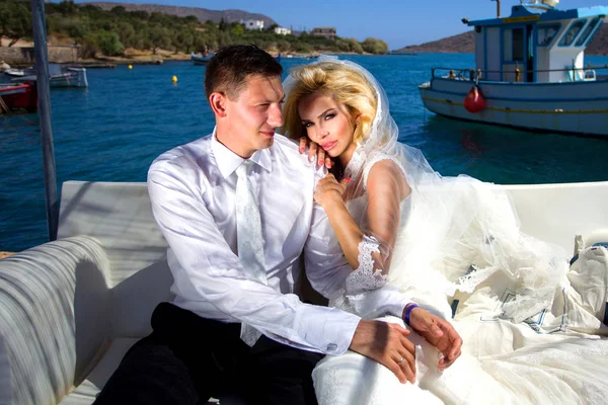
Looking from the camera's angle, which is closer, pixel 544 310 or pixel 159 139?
pixel 544 310

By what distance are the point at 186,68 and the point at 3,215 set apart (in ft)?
153

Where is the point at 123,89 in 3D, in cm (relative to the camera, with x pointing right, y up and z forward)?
(-1053, 658, 3253)

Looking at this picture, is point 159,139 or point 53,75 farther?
point 53,75

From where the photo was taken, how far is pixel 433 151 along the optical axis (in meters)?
16.5

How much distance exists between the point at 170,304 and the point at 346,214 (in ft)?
2.36

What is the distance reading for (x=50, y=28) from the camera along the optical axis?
59.6 m

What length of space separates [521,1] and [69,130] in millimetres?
15389

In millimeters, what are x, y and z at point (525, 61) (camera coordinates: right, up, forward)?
(5700, 3639, 14391)

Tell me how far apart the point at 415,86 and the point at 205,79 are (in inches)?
1367

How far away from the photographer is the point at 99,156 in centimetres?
1622

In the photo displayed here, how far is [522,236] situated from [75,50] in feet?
200

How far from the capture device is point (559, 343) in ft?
6.31

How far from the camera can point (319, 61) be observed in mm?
2416

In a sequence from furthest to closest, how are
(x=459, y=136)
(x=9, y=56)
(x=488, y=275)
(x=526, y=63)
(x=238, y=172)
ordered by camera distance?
(x=9, y=56), (x=459, y=136), (x=526, y=63), (x=488, y=275), (x=238, y=172)

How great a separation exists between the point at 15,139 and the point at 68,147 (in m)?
1.76

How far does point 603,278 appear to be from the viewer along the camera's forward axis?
219cm

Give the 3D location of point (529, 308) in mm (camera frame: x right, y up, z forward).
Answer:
(889, -418, 2205)

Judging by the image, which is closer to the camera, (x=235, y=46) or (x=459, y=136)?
(x=235, y=46)

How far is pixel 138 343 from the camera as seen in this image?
1920 millimetres

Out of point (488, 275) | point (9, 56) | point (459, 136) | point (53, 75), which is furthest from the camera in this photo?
point (9, 56)

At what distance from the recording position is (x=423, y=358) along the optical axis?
1.76 m

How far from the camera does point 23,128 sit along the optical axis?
19.2 m
